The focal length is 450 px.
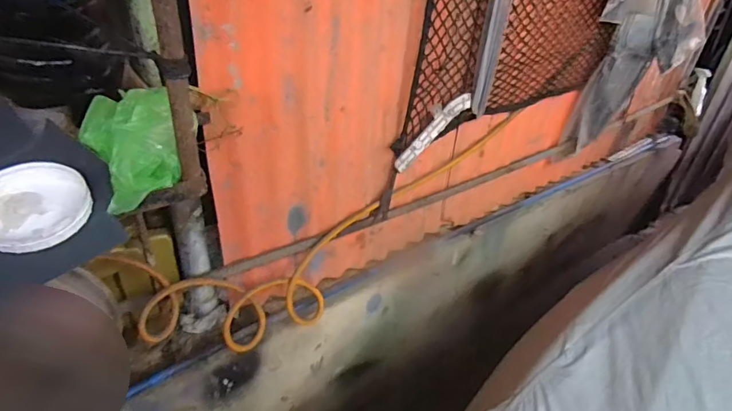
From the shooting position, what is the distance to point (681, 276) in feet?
3.14

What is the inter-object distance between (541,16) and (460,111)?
35.4cm

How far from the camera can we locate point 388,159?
113.7 centimetres

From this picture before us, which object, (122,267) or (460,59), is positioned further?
(460,59)

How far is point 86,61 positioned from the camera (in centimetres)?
64.4

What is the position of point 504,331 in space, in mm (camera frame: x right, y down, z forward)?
(612, 559, 2008)

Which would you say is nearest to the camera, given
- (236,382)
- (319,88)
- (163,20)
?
(163,20)

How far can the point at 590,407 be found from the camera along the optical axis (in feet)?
2.59

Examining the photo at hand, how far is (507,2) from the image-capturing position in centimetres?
108.9

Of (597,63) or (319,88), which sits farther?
(597,63)

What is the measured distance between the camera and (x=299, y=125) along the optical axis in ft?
3.20

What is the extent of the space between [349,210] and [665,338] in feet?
2.35

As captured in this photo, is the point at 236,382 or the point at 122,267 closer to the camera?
the point at 122,267

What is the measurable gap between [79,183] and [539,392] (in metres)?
0.81

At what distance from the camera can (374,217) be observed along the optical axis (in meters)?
1.18

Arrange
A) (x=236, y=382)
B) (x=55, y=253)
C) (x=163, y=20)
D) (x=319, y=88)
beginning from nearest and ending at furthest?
(x=163, y=20)
(x=55, y=253)
(x=319, y=88)
(x=236, y=382)

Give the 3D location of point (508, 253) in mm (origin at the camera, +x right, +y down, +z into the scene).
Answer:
(549, 184, 1742)

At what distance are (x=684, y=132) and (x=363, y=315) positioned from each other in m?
2.11

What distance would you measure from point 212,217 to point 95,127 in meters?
0.49

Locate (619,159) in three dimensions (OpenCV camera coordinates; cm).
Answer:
(109.0, -19.6, 195.3)

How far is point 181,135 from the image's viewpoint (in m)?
0.49

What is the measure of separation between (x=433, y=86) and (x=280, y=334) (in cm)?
70.6

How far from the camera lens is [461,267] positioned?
4.906 ft
